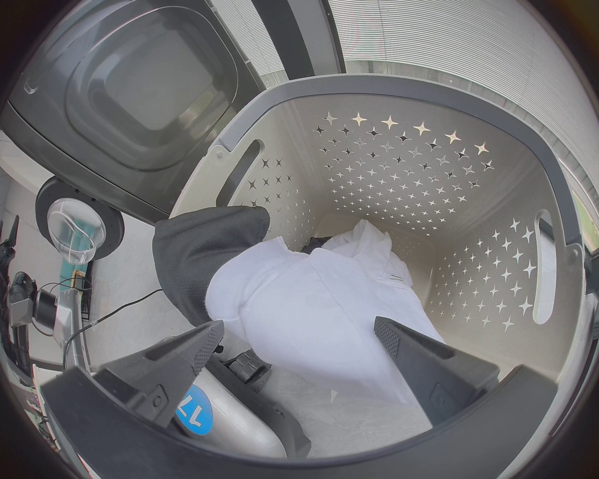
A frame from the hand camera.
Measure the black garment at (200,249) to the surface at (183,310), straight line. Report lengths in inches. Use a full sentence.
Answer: The segment joining the black garment at (200,249) and the surface at (183,310) has a length of 2.0 inches.
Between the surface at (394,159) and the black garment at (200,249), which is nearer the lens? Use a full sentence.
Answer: When the black garment at (200,249) and the surface at (394,159) are compared by distance to the camera, the closer is the black garment at (200,249).
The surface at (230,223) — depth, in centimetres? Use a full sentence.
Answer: Relative to the camera, the surface at (230,223) sits at a depth of 14.9 centimetres.
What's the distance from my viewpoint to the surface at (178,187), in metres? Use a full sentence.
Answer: Looking through the camera, the surface at (178,187) is about 0.226 metres away.
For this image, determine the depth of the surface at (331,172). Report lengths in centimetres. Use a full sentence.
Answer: In camera coordinates, the surface at (331,172) has a depth of 30.1 centimetres.
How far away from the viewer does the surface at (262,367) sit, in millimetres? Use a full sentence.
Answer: The distance from the camera to the surface at (262,367) is 318 millimetres.
